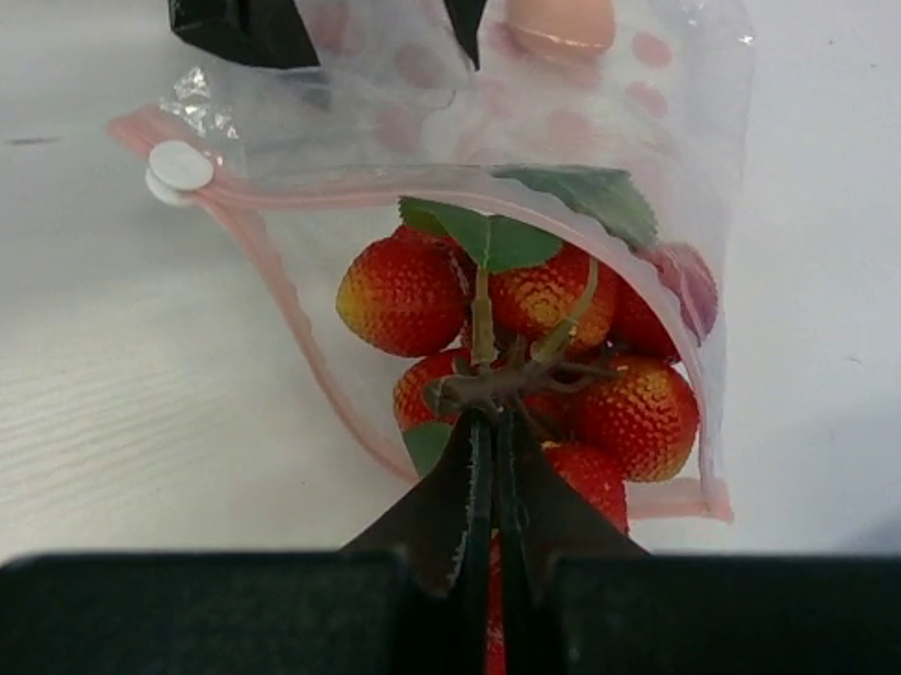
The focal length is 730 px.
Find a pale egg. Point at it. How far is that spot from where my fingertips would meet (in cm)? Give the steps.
Where the fingertips would meet: at (493, 429), depth ~ 14.9 cm
Pale egg: at (560, 8), depth ~ 36.7 cm
Ahead = object depth - fingertip depth = 36.7 - 14.9 = 21.8 cm
Right of the fingertips ~ 3.1 cm
Down from the fingertips ~ -18.5 cm
Straight-line distance = sqrt(ahead**2 + right**2 + down**2) = sqrt(21.8**2 + 3.1**2 + (-18.5)**2) = 28.8 cm
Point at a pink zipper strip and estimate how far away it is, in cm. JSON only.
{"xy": [286, 301], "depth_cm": 28.2}
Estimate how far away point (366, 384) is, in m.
0.283
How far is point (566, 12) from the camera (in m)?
0.367
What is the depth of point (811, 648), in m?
0.032
